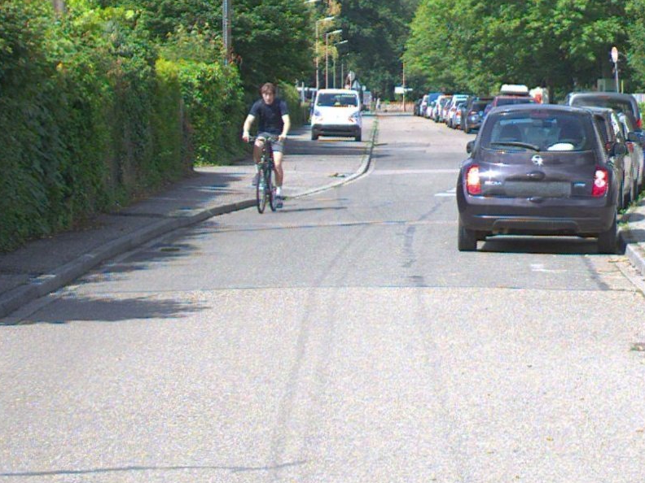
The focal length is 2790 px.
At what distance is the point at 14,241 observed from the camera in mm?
26358

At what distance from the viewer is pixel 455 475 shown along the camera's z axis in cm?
1168

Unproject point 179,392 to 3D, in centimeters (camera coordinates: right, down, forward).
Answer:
(-75, 79, 1480)

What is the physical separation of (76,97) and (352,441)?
1731 centimetres

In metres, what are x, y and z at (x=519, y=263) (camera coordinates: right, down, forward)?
(1.84, 0.20, 26.02)

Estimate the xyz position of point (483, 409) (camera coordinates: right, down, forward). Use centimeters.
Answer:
(82, 85, 1426)

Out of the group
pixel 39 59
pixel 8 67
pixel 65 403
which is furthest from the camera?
pixel 39 59

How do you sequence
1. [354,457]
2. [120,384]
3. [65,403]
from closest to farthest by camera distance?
1. [354,457]
2. [65,403]
3. [120,384]

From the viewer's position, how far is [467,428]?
43.9ft

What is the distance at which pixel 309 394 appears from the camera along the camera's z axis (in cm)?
1496

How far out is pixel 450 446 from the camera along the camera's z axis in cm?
1265

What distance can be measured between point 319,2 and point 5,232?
4864 centimetres

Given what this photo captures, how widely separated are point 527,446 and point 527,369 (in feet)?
13.0

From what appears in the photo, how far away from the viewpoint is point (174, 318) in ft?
64.2

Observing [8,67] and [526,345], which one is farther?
[8,67]

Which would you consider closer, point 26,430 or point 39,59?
point 26,430

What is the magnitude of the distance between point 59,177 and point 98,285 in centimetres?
569

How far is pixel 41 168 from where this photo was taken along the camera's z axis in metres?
27.9

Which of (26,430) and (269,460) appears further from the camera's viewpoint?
(26,430)

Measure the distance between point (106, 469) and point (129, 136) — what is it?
25745mm

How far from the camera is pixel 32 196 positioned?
26753mm

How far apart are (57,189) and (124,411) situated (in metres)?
15.5

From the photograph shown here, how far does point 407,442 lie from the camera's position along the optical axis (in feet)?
42.1
